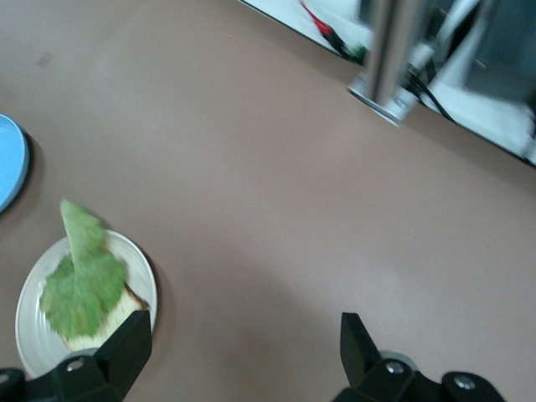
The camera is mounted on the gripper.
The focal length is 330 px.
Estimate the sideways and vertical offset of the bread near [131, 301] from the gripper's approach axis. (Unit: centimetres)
You'd move 16.0 centimetres to the left and 9.1 centimetres down.
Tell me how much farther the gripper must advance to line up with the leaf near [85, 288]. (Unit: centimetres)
Close to 24.2 centimetres.
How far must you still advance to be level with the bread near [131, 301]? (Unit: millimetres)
Roughly 230 millimetres ahead of the tips.
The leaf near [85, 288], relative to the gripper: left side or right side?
The answer is left.
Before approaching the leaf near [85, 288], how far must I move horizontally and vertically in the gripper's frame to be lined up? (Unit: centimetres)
The in-plane displacement from the gripper axis to the leaf near [85, 288] amounts to 22.4 centimetres to the left and 7.8 centimetres down.
